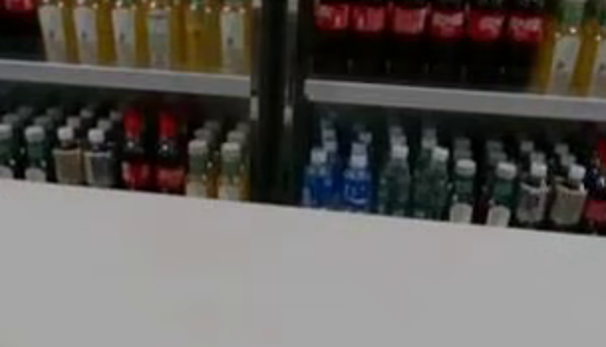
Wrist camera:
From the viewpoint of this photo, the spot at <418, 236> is 57.4 centimetres away.
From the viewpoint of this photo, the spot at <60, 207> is 59.1 centimetres away.
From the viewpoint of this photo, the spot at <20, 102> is 157.6 centimetres away.
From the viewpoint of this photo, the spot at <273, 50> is 120.6 centimetres away.
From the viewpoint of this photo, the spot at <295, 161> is 132.5 centimetres away.
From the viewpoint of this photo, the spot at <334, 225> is 58.4 centimetres away.
